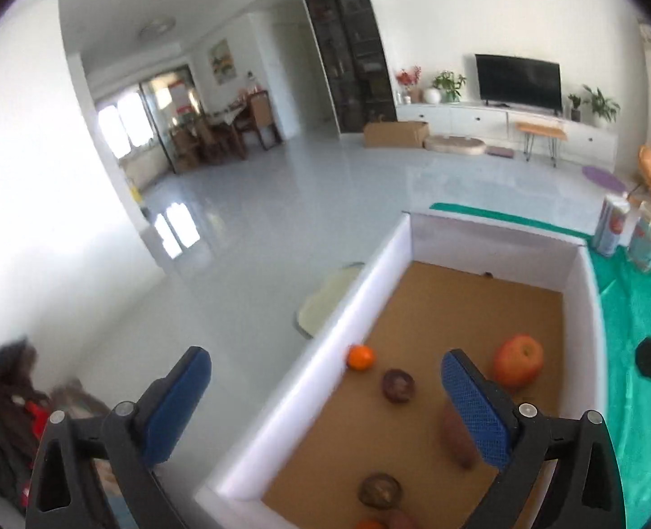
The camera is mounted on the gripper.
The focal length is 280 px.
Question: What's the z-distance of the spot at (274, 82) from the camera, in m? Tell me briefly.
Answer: The depth of the spot at (274, 82) is 3.40 m.

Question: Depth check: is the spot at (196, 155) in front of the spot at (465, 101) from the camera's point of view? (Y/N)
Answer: N

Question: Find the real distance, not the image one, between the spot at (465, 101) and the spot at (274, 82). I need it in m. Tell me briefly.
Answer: Going straight from the spot at (465, 101) to the spot at (274, 82) covers 2.67 m.

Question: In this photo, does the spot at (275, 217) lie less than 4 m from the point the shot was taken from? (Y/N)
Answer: Y

